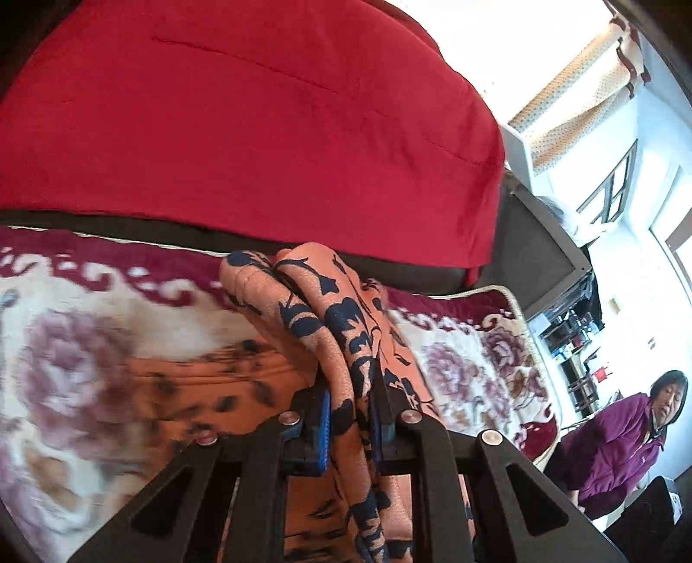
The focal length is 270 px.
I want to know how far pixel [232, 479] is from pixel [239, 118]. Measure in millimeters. 373 mm
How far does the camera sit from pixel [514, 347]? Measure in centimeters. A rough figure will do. 65 cm
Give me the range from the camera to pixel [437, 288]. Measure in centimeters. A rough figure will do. 66 cm
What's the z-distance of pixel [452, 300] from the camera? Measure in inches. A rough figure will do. 28 in
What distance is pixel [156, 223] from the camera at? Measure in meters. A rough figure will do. 0.28 m
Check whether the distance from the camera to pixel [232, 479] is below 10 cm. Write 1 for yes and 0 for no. 1
